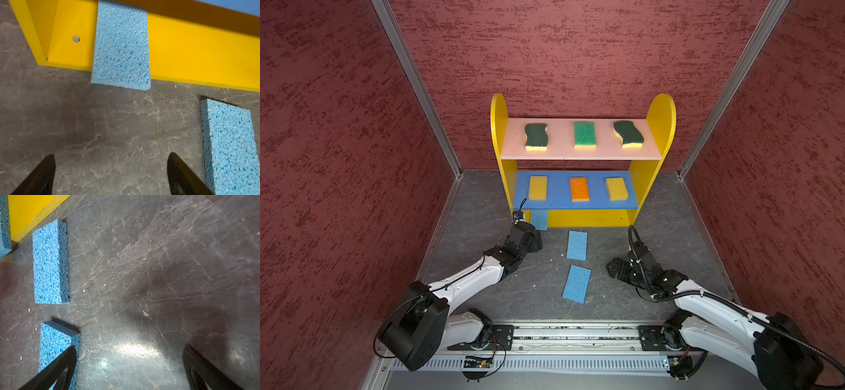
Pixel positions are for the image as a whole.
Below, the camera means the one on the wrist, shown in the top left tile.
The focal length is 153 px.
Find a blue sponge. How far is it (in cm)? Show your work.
Position in the image: (121, 44)
Endpoints: (95, 42), (148, 47)
Apparent size = sqrt((148 - 95)**2 + (47 - 42)**2) = 53 px
True size ~ 7.5 cm
Depth = focal length * true size / apparent size = 153 * 7.5 / 53 = 21.7 cm
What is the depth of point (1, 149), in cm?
15.6
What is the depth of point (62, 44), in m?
0.20
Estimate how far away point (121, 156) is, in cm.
18.1
